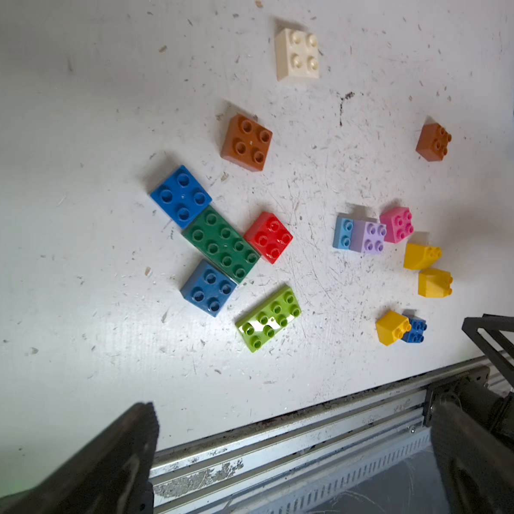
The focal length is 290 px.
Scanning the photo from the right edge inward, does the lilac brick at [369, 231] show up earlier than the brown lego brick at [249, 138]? yes
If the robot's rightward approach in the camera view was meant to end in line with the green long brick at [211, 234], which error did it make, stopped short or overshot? overshot
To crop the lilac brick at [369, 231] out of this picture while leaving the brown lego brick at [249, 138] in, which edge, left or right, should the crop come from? right
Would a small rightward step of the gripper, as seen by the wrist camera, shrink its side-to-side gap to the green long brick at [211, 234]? no
